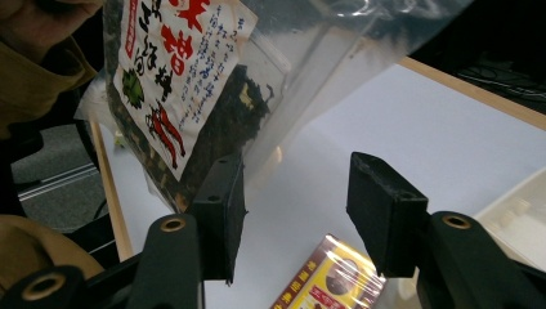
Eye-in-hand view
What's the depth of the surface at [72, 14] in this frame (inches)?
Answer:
about 9.6 in
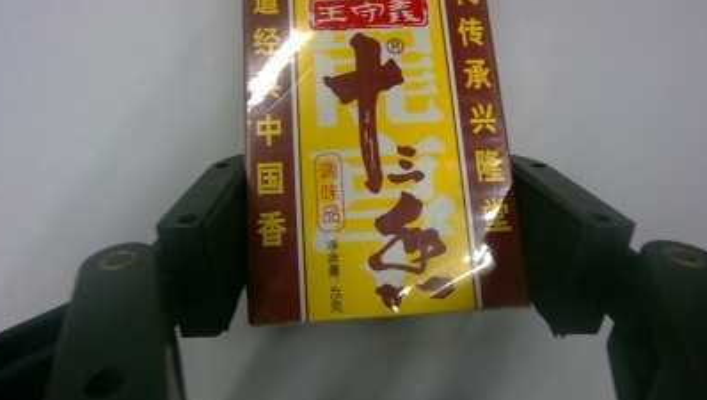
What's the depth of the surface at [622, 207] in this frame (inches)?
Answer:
about 4.3 in
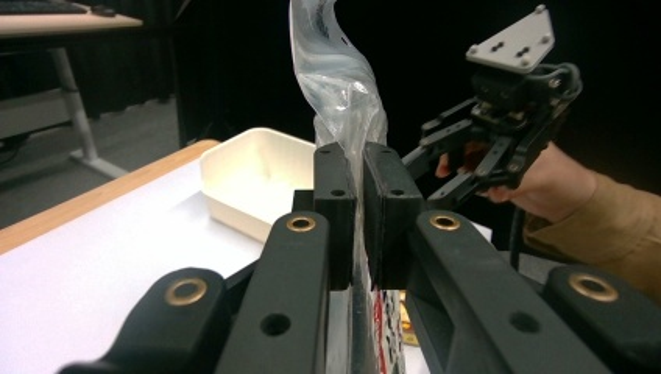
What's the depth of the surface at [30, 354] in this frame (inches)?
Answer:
about 11.7 in
